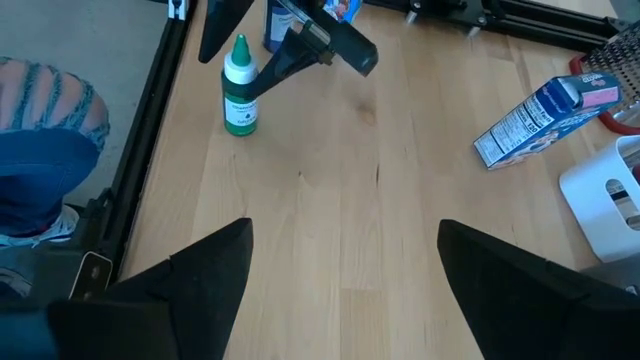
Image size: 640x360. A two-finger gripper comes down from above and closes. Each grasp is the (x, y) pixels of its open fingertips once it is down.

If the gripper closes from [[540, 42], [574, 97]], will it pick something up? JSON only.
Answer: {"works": false, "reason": "finger_hits_object"}

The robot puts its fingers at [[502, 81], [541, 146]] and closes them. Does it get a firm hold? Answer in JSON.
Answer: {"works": false, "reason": "misses"}

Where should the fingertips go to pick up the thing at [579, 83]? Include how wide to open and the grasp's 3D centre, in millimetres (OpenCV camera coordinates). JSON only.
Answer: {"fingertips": [[547, 77], [587, 137]], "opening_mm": 77, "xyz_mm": [256, -74, 331]}

